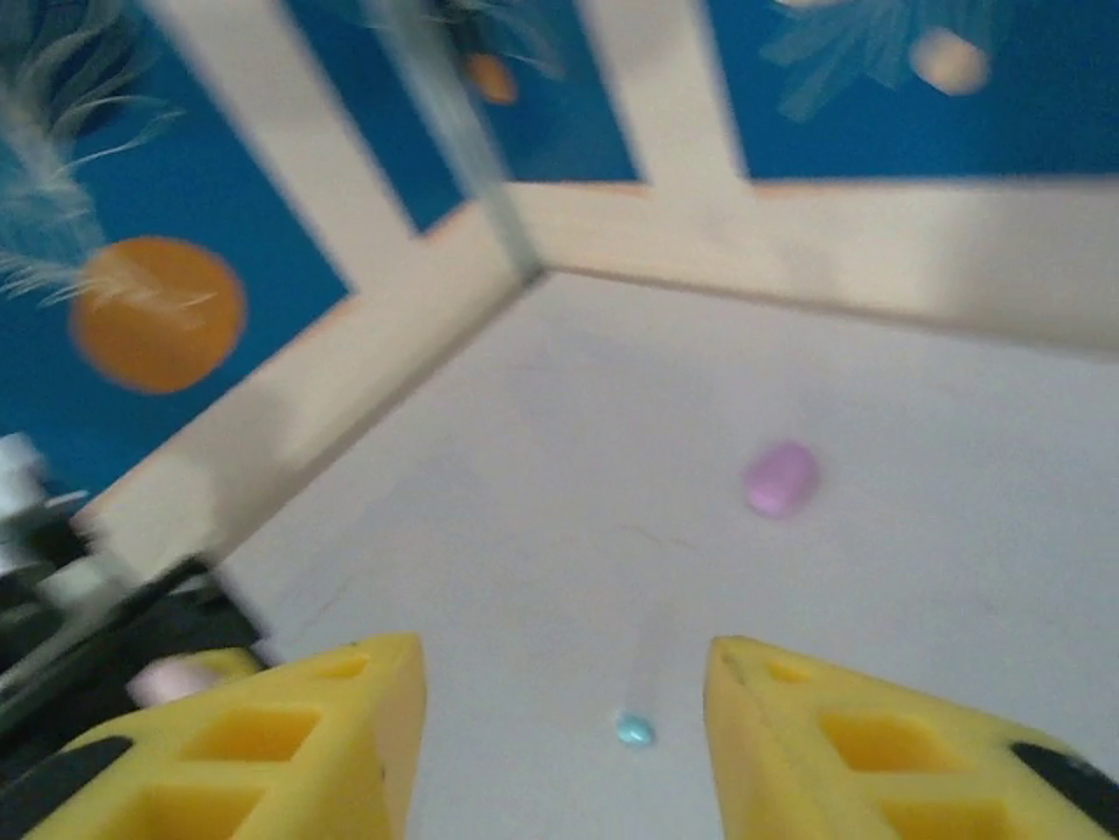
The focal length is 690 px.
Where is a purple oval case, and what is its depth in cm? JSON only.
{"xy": [780, 476], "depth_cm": 50.4}
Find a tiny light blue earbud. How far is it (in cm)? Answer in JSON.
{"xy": [633, 730], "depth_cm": 42.6}
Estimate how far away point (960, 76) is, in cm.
45.7
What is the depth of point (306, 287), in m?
0.81
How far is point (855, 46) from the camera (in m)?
0.49
